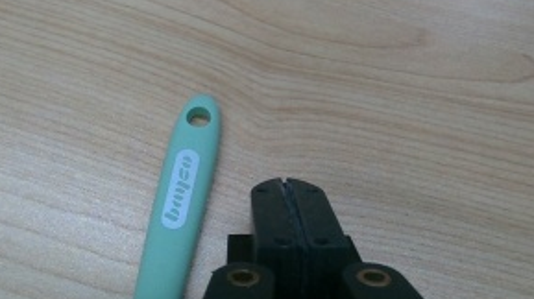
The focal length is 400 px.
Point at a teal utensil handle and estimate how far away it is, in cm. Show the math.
Position in the image: (191, 157)
Opposite edges: (152, 209), (200, 221)
Size in pixels = sqrt((200 - 152)**2 + (221 - 209)**2) = 49 px
Actual size ~ 1.4 cm
Distance = focal length * actual size / size in pixels = 400 * 1.4 / 49 = 11.4 cm
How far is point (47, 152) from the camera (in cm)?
12.6
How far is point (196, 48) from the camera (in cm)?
14.1
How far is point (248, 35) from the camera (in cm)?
14.4
